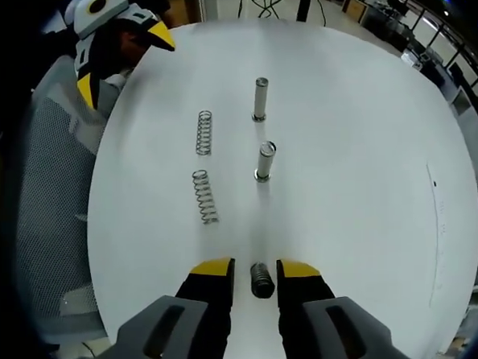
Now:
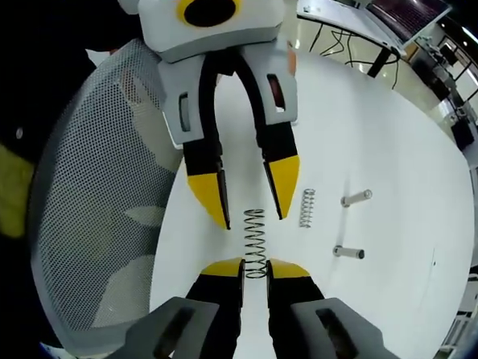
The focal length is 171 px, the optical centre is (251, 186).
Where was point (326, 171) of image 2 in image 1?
[228, 96]
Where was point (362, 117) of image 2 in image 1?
[276, 46]
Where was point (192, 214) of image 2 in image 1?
[106, 178]
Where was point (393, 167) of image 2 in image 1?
[328, 79]
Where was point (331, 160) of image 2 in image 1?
[234, 85]
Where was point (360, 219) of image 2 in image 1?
[287, 131]
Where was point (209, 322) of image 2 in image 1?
on the gripper
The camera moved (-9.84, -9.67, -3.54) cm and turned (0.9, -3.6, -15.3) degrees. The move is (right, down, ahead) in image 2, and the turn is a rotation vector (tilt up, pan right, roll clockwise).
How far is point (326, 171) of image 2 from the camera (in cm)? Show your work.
Match in image 1: (228, 96)
Lens distortion: too large to triangulate
Estimated depth ≈ 24.0 cm
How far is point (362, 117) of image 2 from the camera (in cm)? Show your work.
Match in image 1: (276, 46)
Lens distortion: too large to triangulate
Estimated depth ≈ 27.8 cm
